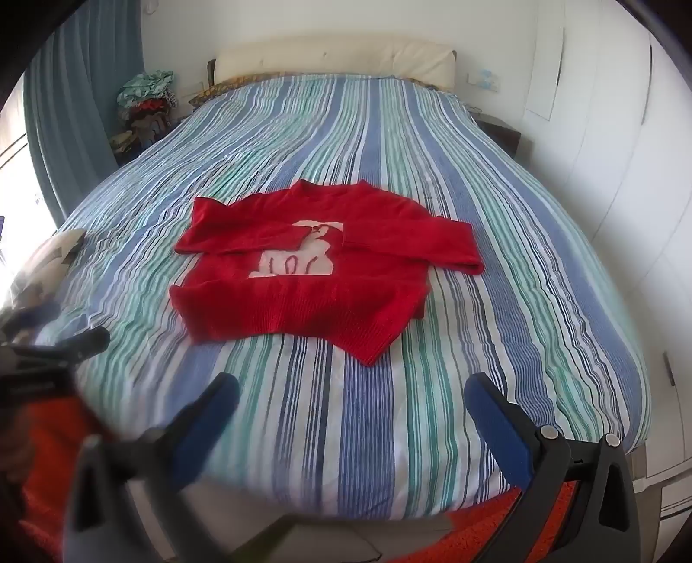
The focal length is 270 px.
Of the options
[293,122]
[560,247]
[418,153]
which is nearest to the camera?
[560,247]

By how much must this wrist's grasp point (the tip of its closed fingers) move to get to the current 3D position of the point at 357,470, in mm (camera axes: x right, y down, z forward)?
(7, 125, 82)

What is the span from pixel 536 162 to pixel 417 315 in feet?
6.148

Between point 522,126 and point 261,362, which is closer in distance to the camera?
point 261,362

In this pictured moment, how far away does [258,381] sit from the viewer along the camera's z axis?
26.9cm

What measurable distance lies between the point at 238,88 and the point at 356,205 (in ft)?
5.110

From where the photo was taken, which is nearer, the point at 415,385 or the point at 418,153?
the point at 415,385

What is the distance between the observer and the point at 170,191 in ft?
1.928

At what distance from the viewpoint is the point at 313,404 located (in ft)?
0.838

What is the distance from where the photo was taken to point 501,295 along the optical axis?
1.159 feet

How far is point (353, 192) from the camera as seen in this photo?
1.642 ft

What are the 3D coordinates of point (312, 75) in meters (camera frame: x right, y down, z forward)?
(-0.217, -1.350, 1.192)

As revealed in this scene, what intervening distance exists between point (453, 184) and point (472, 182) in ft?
0.204

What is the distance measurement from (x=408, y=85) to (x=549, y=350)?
1589 mm

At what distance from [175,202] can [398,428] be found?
680 millimetres

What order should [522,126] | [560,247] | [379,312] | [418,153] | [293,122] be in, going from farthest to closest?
[522,126] → [293,122] → [418,153] → [560,247] → [379,312]

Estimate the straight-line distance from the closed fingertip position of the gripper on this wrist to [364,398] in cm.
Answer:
15.1

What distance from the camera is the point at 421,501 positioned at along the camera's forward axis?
0.639 feet

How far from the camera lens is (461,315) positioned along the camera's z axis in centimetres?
33.1

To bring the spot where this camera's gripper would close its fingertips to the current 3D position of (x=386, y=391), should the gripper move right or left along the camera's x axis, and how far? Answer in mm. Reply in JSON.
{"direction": "right", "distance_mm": 39}

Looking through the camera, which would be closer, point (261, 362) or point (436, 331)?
point (261, 362)

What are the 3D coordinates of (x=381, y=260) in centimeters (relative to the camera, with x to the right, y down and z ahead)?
(4.8, -5.5, 38.7)

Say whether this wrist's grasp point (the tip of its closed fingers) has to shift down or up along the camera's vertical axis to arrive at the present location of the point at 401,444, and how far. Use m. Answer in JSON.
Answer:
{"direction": "down", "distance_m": 0.107}

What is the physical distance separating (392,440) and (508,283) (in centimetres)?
30.1

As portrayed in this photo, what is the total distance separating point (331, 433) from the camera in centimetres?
23.5

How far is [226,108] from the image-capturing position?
1.149 metres

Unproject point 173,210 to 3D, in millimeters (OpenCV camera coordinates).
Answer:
(-420, -209, 513)
